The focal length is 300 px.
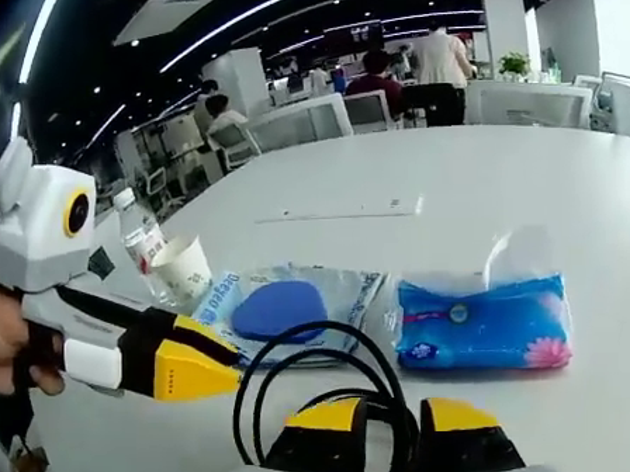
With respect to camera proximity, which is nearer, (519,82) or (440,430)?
(440,430)

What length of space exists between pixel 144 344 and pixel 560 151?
80.6 cm

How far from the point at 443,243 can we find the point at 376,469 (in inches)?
10.55

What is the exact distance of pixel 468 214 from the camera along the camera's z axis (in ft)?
1.237

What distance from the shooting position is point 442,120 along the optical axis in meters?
1.925

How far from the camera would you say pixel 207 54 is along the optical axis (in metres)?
5.002

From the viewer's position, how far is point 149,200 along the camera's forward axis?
436.8cm

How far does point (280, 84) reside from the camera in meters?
3.722

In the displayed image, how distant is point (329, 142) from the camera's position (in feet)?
3.416

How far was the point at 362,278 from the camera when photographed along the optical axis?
1.001 ft

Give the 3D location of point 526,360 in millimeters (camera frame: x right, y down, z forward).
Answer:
(145, 87, 157)

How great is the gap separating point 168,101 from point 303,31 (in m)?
3.129

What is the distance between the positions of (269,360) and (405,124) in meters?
2.341

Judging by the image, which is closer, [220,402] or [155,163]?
[220,402]

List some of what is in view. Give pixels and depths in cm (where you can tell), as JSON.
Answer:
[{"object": "blue tissue pack", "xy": [485, 322], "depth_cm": 18.8}, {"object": "water bottle", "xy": [135, 228]}, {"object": "white power strip", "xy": [342, 210], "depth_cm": 50.1}, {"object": "paper cup", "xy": [183, 267], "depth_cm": 34.3}, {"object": "coiled black cable", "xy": [402, 433]}]

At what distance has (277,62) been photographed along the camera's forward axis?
11.656 ft

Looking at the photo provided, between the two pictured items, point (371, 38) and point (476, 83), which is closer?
point (476, 83)

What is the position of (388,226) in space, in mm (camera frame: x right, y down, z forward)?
(103, -13, 410)
